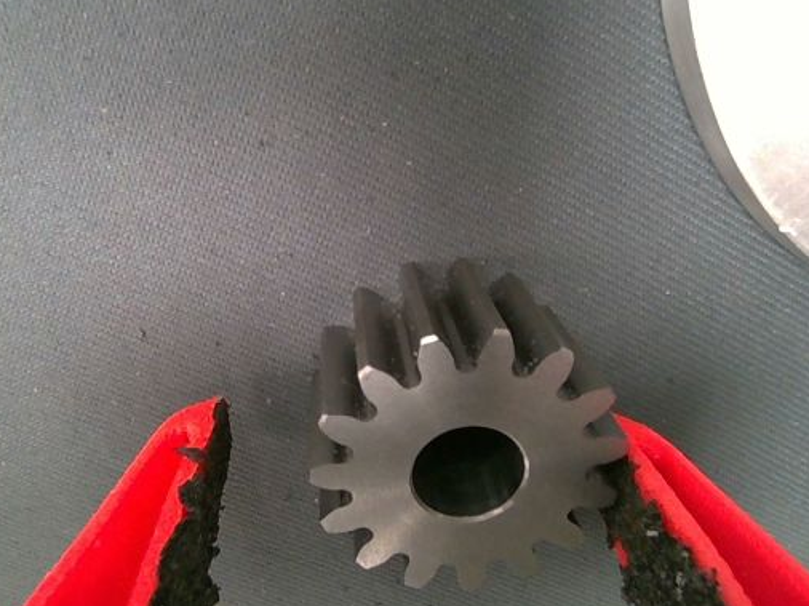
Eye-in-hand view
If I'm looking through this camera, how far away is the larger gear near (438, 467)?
The depth is 0.092 metres.
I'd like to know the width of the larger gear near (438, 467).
My estimate is 0.040 metres.
